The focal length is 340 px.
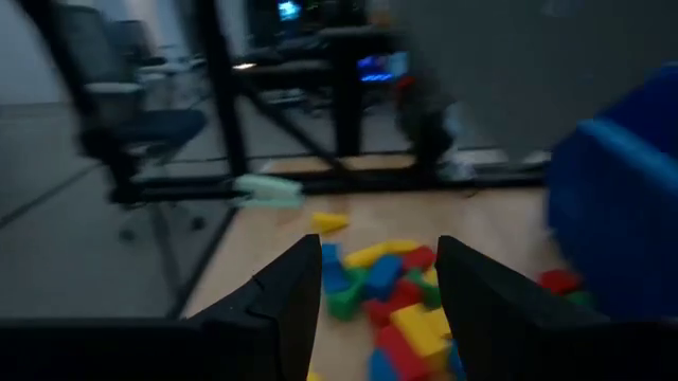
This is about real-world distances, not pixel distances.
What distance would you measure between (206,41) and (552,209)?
57.6 centimetres

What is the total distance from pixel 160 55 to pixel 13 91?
172.4 centimetres

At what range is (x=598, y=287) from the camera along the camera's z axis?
358 mm

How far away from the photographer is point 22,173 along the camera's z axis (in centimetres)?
268.5

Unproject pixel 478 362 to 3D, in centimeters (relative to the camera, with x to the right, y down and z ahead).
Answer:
(3.1, 3.9, 7.7)

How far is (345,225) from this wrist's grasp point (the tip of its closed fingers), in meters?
0.461

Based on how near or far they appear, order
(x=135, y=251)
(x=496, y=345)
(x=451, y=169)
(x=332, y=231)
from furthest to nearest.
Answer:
1. (x=135, y=251)
2. (x=451, y=169)
3. (x=332, y=231)
4. (x=496, y=345)

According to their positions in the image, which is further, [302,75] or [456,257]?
[302,75]

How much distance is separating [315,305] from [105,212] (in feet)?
8.063

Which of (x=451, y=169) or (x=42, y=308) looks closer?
(x=451, y=169)

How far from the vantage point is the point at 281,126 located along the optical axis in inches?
24.06

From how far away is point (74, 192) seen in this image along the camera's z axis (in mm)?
2351

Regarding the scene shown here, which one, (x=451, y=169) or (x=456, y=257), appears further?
(x=451, y=169)

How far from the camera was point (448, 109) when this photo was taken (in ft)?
1.960

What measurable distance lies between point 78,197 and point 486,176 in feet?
8.512

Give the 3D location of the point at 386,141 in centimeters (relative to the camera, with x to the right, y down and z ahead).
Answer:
(39.4, -45.7, 307.2)

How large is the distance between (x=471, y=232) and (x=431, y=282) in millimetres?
162

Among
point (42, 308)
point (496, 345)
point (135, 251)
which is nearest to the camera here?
point (496, 345)

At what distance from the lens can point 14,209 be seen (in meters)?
2.168

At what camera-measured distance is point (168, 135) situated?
5.396 feet

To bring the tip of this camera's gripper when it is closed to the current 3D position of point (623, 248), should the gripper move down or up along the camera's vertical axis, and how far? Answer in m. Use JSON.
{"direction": "down", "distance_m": 0.032}

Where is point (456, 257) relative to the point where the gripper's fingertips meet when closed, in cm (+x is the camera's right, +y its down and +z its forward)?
(1.9, -0.2, -2.1)

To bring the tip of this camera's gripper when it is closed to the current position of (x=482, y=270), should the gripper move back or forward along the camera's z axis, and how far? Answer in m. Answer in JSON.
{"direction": "back", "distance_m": 0.031}

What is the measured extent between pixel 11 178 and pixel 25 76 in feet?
6.268

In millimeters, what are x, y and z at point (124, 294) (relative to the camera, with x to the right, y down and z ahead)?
(-936, 441, 1460)

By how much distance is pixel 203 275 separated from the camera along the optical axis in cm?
47.6

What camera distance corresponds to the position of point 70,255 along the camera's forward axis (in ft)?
5.629
